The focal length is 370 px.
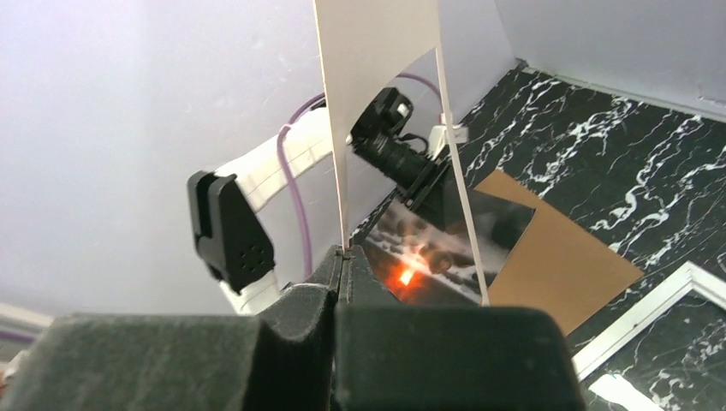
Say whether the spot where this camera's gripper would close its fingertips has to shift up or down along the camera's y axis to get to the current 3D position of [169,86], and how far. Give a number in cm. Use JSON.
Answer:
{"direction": "up", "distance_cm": 20.3}

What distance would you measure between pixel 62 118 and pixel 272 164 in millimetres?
324

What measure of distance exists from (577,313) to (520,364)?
22.84 inches

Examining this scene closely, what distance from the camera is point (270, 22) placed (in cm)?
58.2

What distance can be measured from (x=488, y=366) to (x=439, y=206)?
600mm

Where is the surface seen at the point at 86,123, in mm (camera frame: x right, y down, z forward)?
(-398, -123, 528)

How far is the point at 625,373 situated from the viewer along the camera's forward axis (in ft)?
1.494

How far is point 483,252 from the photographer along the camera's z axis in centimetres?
64.4

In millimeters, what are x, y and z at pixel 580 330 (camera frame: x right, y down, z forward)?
(297, 167, 505)

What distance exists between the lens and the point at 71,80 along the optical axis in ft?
1.632

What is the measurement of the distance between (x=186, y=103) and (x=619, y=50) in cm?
72.0

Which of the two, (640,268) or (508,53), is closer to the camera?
(640,268)

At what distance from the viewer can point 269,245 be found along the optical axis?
45.5cm

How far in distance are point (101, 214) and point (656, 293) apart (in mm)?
810

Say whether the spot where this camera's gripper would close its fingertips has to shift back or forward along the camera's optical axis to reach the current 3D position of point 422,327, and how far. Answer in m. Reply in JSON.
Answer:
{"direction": "back", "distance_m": 0.117}

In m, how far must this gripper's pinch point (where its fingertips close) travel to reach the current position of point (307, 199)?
0.632

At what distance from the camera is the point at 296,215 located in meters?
0.774

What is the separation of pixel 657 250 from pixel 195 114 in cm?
71.2

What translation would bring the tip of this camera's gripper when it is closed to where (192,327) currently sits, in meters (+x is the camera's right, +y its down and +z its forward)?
(-0.007, -0.007, -0.117)

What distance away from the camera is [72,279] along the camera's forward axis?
62.1cm

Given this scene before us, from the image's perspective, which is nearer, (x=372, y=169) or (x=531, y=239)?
(x=531, y=239)

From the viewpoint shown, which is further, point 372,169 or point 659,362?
point 372,169

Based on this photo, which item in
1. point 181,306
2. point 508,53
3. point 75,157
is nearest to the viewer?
point 75,157

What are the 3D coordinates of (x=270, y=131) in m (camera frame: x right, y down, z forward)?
(-0.166, -0.140, 0.667)

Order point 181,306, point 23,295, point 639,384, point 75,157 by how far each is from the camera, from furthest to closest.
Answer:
point 181,306, point 23,295, point 75,157, point 639,384

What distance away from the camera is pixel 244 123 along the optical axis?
63.7 centimetres

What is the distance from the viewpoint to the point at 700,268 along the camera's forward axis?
470 mm
